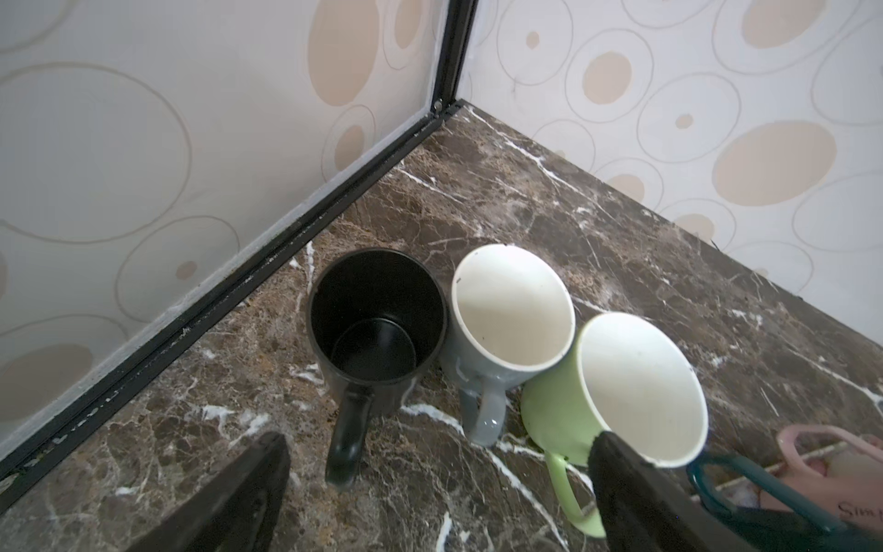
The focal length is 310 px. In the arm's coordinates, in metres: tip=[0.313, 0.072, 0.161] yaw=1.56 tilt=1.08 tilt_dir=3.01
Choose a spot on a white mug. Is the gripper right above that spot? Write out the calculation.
White mug: pixel (513, 320)
Where the gripper would land: (388, 483)
Error right in the picture ≈ 0.083 m
Error up in the picture ≈ 0.097 m
Picture right, in the arm's axes = (cos(yaw), sin(yaw)) = (cos(1.56), sin(1.56)) = (0.011, 1.000)
Picture up, in the arm's axes = (-sin(yaw), cos(yaw)) = (-1.000, 0.011)
Move = error right × picture right + error up × picture up = 0.083 × (0.011, 1.000) + 0.097 × (-1.000, 0.011) = (-0.096, 0.084) m
New position = tip + move = (0.313, 0.072) + (-0.096, 0.084) = (0.217, 0.156) m
Distance to move = √((-0.096)² + 0.084²) = 0.128 m
Lined up (within 0.02 m)? 0.128 ≥ 0.02, so no
